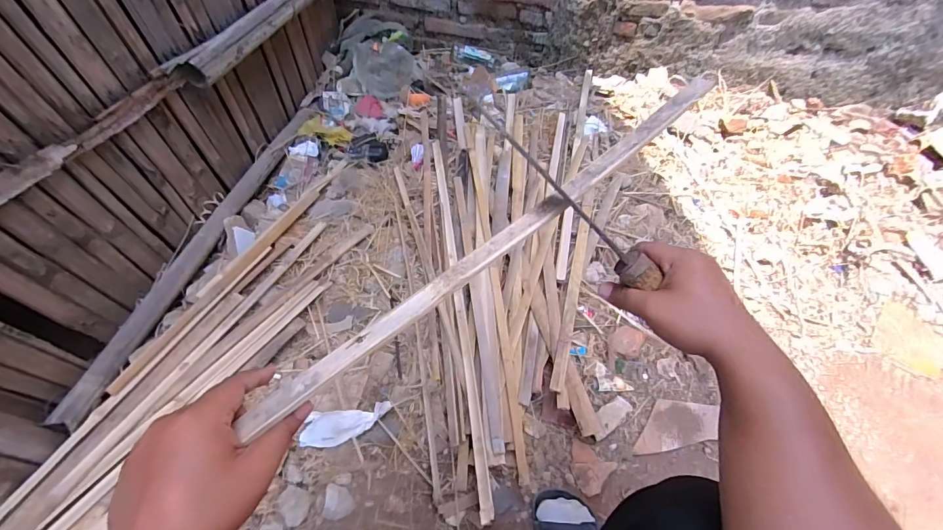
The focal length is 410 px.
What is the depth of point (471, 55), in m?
1.387
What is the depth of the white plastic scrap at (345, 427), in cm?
74.8
